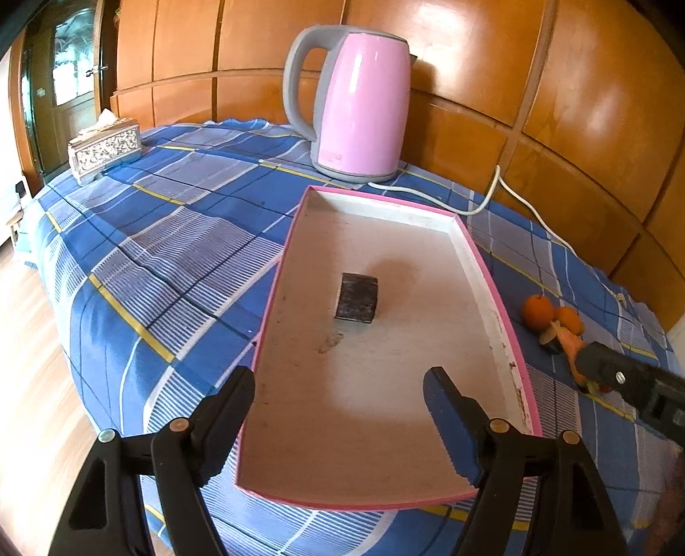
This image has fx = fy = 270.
Measured from the camera, pixel column 531, row 178 is 43 centimeters away.
The scene depth at pixel column 167, row 101 is 66 centimeters.
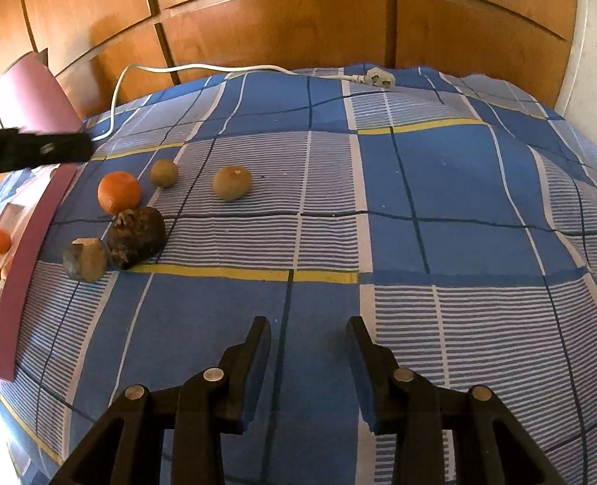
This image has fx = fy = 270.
Measured from the camera, pixel column 352, row 337 is 10 centimeters away.
The scene depth at pixel column 106, row 257 is 17 centimeters.
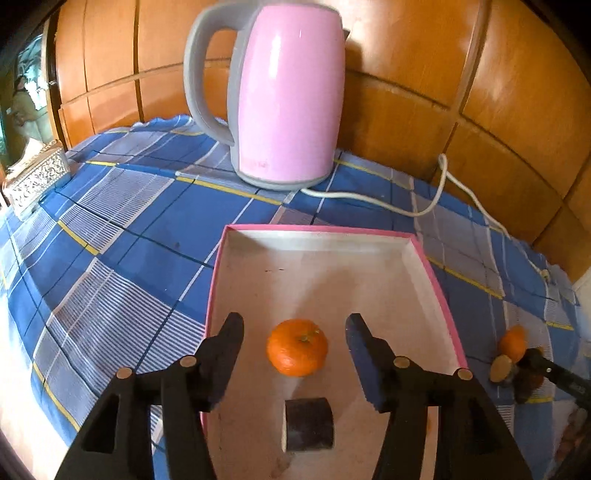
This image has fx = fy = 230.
Measured from the camera, pixel column 401, row 336 is 17 centimeters away.
The scene depth at pixel column 190, row 212 is 24 centimeters.
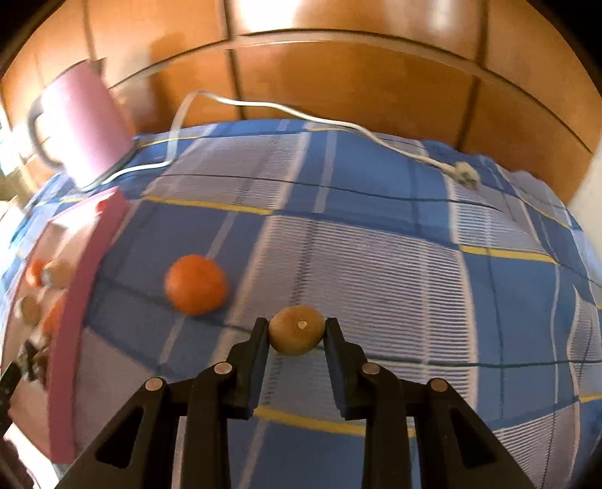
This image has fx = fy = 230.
Measured from the camera, pixel column 184, row 105 is 34 centimeters away.
The scene depth at pixel column 316, row 308 is 15 centimeters.
